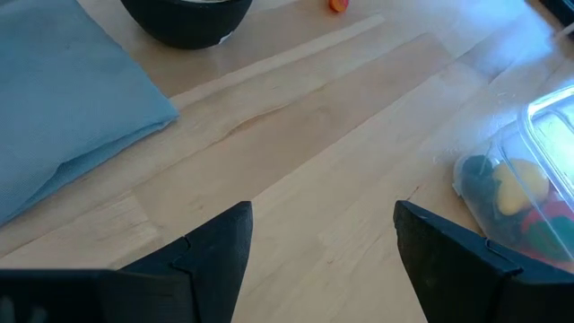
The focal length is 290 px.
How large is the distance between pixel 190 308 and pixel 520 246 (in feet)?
0.893

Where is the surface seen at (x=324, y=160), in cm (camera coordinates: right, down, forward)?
(2.9, -0.4, 24.2)

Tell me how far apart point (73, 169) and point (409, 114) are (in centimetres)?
28.7

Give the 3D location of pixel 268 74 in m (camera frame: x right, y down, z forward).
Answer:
(-0.019, -0.080, 0.257)

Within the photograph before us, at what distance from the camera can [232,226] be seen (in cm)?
8.6

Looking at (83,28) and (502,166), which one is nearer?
(83,28)

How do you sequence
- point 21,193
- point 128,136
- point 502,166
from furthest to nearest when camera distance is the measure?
point 502,166 → point 128,136 → point 21,193

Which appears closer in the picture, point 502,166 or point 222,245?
point 222,245

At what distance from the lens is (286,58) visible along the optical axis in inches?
10.71

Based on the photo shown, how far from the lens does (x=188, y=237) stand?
78 millimetres

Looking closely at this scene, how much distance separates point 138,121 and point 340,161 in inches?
6.10

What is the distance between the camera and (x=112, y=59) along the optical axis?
19.8 centimetres

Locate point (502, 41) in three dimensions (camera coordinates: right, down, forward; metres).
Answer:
(0.317, -0.184, 0.427)

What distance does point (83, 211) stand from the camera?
6.70 inches

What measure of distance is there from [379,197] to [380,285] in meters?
0.070

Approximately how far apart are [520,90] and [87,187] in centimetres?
50.1

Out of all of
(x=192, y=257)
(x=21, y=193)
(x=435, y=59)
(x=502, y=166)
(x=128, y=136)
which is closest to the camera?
(x=192, y=257)

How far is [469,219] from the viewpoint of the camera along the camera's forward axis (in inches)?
10.66

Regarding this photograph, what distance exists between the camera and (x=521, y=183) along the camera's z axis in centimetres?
21.8

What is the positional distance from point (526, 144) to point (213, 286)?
24.2cm

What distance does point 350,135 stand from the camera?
0.857 feet

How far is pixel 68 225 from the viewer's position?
165 mm

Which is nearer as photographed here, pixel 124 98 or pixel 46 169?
pixel 46 169
